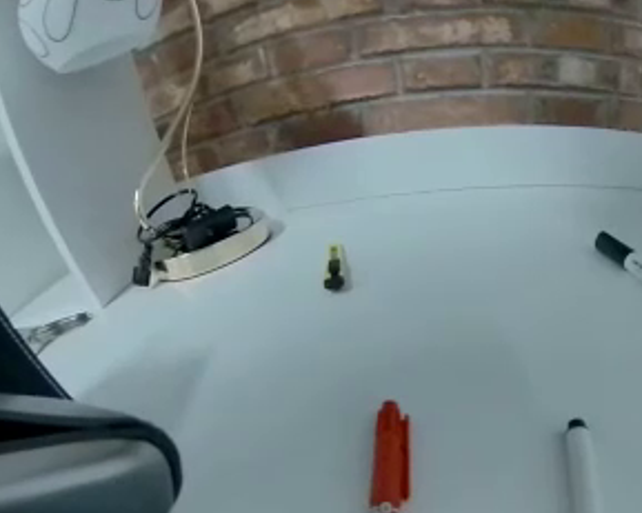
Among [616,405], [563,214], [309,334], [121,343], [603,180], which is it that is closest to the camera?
[616,405]

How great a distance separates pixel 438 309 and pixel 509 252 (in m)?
0.102

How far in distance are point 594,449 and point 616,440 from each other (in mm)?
12

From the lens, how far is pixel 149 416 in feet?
0.578

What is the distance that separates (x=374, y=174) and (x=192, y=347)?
13.07 inches

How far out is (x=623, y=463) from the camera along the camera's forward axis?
0.251 ft

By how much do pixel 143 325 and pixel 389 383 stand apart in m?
0.241

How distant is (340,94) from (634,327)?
1.575 feet

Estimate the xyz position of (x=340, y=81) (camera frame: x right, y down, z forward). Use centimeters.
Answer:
(2.2, -25.8, 49.8)

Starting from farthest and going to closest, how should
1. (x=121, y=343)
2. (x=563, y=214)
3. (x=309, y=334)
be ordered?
(x=563, y=214) → (x=121, y=343) → (x=309, y=334)

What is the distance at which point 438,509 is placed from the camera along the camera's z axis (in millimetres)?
87

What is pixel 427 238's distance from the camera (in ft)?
1.001

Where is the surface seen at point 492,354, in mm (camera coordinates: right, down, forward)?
(87, 47, 151)

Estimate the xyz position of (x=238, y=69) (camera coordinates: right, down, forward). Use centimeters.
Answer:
(-12.9, -28.9, 52.2)

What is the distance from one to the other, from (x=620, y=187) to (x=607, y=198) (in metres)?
0.073

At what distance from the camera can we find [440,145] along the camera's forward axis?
0.431 metres

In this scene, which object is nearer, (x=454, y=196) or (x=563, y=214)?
(x=563, y=214)

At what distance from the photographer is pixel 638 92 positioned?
37.4cm

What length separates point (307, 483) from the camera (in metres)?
0.112

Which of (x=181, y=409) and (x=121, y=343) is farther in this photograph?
(x=121, y=343)

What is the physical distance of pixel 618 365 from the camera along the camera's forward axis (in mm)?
119

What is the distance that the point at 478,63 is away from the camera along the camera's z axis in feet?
1.437
